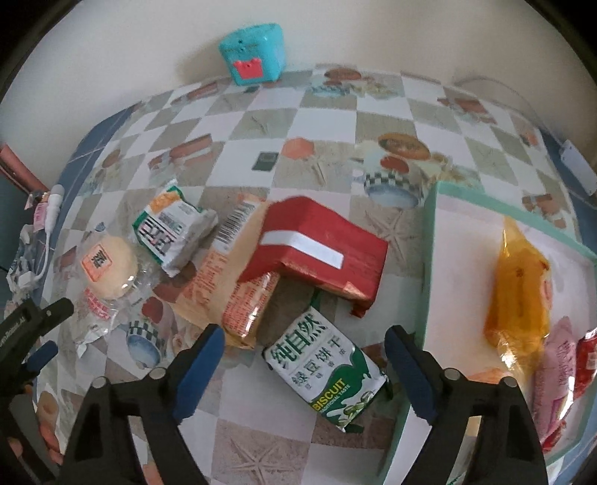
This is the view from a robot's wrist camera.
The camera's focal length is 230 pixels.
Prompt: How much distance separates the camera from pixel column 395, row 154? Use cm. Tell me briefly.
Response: That's 18.5 cm.

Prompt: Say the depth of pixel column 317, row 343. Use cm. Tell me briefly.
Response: Approximately 11.7 cm.

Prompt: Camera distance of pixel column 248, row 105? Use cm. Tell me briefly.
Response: Depth: 23.7 cm.

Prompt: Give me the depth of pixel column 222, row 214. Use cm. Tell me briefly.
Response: 18.0 cm, roughly.

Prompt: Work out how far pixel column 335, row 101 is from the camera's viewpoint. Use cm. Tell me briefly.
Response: 22.2 cm from the camera.

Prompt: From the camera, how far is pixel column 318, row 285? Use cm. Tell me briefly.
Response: About 12.0 cm.

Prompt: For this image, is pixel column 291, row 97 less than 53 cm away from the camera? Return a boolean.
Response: true

